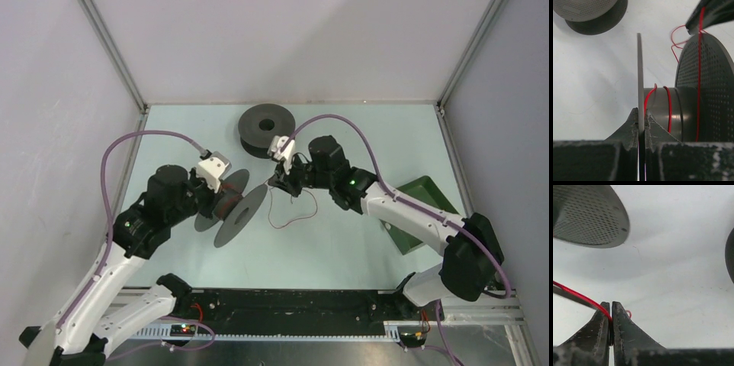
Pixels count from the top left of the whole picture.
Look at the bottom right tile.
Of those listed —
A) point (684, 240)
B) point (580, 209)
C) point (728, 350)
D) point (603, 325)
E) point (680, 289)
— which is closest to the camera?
point (728, 350)

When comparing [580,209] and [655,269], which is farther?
[655,269]

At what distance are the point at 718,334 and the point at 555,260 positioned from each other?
0.28m

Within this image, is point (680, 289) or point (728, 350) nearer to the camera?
point (728, 350)

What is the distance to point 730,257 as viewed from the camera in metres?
0.42

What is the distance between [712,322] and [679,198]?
23.1 cm

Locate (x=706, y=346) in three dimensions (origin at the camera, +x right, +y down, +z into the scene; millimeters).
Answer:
(93, 108, 363)

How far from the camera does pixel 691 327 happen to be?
36.9 cm

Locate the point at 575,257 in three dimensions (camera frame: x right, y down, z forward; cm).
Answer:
(-11.4, -3.0, 37.4)

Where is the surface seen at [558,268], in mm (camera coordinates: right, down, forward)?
(-138, -11, 363)

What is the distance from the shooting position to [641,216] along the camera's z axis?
1.379 feet

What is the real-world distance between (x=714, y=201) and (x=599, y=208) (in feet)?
1.18

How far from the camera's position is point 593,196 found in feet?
0.44

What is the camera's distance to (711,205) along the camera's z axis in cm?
45.2

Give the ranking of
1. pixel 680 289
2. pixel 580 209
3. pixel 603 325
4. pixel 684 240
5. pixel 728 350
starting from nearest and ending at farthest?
pixel 728 350 < pixel 603 325 < pixel 580 209 < pixel 680 289 < pixel 684 240

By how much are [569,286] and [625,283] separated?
0.294 feet

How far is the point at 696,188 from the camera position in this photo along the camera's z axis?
46.0 centimetres

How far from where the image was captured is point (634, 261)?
38.9 centimetres

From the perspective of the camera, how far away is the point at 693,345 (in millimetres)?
361

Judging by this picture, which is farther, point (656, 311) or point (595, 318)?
point (656, 311)

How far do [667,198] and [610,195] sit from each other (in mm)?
332

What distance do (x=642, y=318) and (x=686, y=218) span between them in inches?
7.87

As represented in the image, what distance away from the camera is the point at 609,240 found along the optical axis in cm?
19.6
